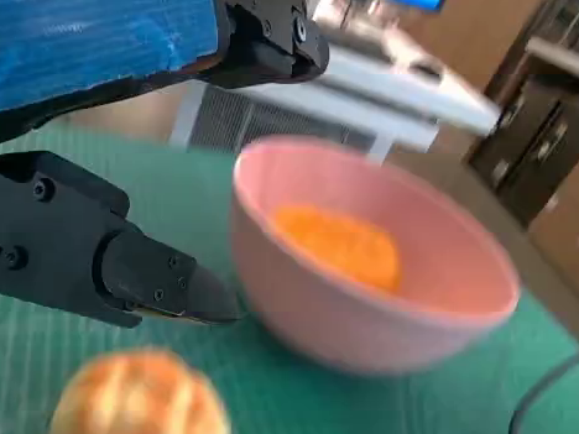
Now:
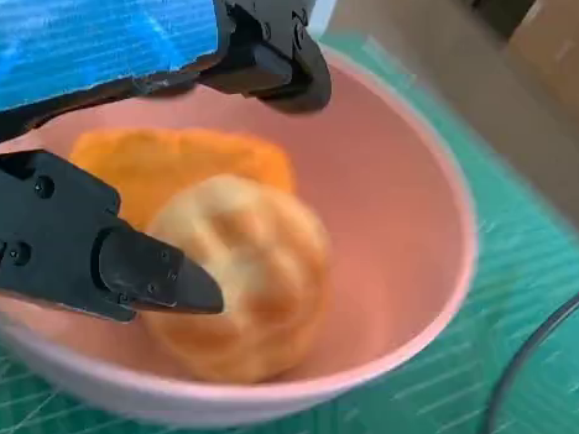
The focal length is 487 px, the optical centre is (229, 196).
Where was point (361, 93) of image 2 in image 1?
[444, 208]
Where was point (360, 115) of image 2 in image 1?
[442, 222]
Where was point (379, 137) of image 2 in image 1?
[454, 235]
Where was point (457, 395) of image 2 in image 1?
[498, 418]
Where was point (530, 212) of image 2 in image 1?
[548, 326]
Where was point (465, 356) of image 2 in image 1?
[503, 399]
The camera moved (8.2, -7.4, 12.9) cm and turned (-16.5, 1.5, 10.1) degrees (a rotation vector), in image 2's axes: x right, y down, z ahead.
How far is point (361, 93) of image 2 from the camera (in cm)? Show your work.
In image 1: (444, 208)
Lens distortion: small
Corrected for the turn = (444, 208) rotated by (16.5, -1.5, -10.1) degrees = (425, 27)
Shift in y = 27 − 93 = -66 px
Pixels from centre = 27 − 196 = -169 px
Depth = (focal length × move down − pixels from centre × move ahead) ÷ shift = (487 × (-7.4) − (-169) × 12.9) ÷ (-66) = (-3603.8 − (-2180.1)) ÷ (-66) = -1423.7 ÷ (-66) = 21.6 cm
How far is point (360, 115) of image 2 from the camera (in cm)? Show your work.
In image 1: (442, 222)
Lens distortion: small
Corrected for the turn = (442, 222) rotated by (16.5, -1.5, -10.1) degrees = (423, 42)
Shift in y = 42 − 115 = -73 px
Pixels from centre = 42 − 196 = -154 px
Depth = (focal length × move down − pixels from centre × move ahead) ÷ shift = (487 × (-7.4) − (-154) × 12.9) ÷ (-73) = (-3603.8 − (-1986.6)) ÷ (-73) = -1617.2 ÷ (-73) = 22.2 cm
